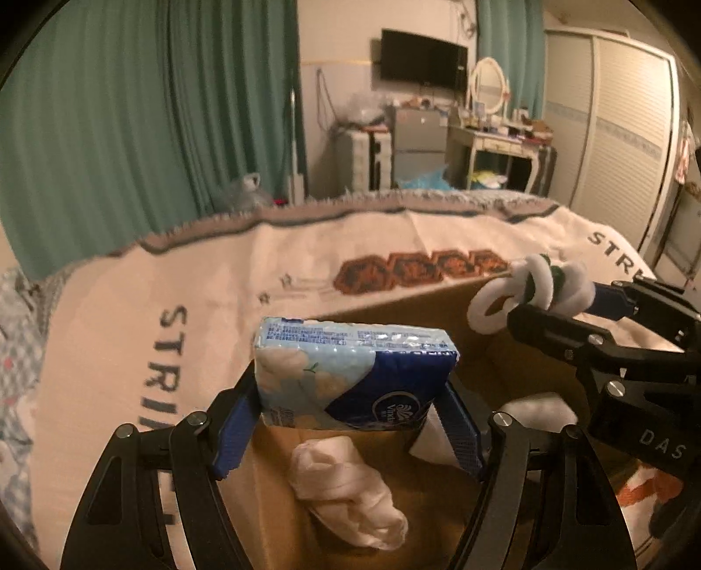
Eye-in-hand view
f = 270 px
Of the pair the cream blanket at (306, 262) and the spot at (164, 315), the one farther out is the cream blanket at (306, 262).
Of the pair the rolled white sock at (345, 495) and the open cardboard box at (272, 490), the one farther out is the rolled white sock.
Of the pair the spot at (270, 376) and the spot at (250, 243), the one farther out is the spot at (250, 243).
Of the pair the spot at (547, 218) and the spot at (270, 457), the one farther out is the spot at (547, 218).
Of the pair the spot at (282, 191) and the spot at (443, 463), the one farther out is the spot at (282, 191).
